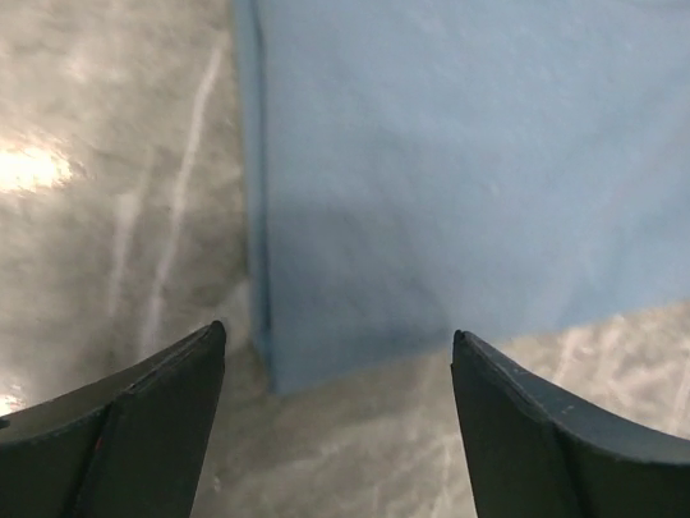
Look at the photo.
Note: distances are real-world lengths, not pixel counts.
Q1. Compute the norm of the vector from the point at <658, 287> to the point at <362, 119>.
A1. around 18.9cm

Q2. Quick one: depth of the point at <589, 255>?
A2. around 22.9cm

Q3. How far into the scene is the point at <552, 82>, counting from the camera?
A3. around 21.2cm

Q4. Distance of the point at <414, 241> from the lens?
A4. around 18.4cm

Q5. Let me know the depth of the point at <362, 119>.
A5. around 17.2cm

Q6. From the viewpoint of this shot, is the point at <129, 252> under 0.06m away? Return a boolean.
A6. false

